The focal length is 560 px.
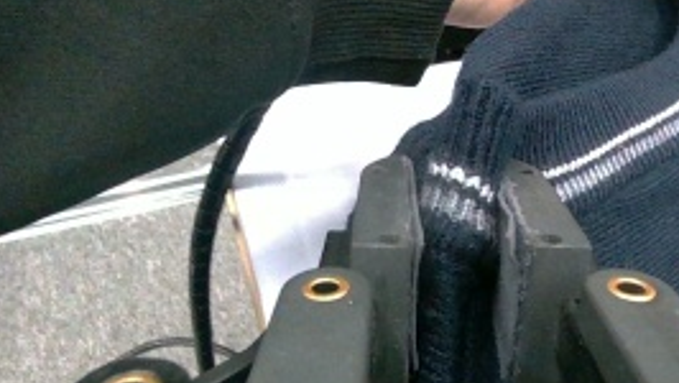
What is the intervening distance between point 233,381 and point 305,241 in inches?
6.78

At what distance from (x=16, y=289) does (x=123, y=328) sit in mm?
208

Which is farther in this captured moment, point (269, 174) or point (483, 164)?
point (269, 174)

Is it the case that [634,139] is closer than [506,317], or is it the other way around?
[506,317]

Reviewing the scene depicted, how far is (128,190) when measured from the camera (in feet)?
3.814

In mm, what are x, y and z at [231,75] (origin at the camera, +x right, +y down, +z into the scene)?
(-27, -30, 146)

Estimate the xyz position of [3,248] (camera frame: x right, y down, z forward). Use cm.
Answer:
(-59.8, 10.3, 106.8)

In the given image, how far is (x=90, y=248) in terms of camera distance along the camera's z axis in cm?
106.7

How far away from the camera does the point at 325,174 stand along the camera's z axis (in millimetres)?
269

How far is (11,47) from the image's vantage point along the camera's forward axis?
0.119 metres

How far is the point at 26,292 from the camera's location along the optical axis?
1010mm

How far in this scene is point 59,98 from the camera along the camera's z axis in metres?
0.128

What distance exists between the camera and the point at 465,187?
0.097 metres

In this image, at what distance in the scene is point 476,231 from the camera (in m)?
0.094

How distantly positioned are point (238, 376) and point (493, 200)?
0.052 meters

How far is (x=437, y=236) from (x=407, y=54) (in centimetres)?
9.2

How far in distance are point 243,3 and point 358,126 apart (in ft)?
0.524

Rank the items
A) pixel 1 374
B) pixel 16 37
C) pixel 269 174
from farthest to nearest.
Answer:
pixel 1 374 > pixel 269 174 > pixel 16 37

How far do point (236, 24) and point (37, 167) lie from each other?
0.056 metres

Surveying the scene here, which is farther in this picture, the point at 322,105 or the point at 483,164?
the point at 322,105

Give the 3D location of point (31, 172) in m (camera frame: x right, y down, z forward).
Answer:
(-0.069, -0.004, 0.133)

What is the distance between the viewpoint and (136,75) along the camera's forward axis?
13.2 cm

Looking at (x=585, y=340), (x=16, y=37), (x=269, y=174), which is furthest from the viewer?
(x=269, y=174)
